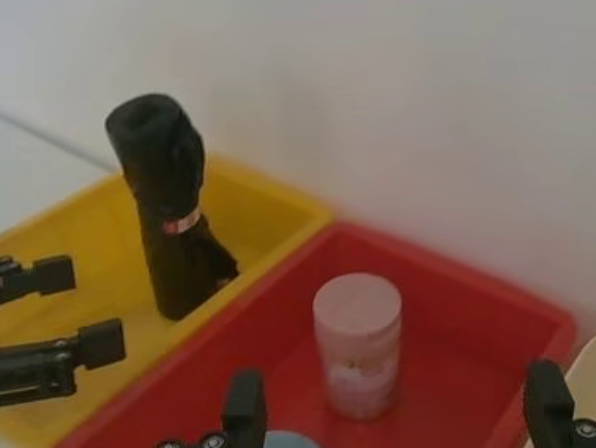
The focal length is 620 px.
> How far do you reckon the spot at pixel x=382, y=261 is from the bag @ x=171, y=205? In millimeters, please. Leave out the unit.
140
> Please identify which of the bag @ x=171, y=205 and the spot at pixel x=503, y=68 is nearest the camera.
spot at pixel x=503, y=68
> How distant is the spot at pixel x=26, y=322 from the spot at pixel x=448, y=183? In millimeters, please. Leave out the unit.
320
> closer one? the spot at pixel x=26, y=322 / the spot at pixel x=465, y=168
spot at pixel x=465, y=168
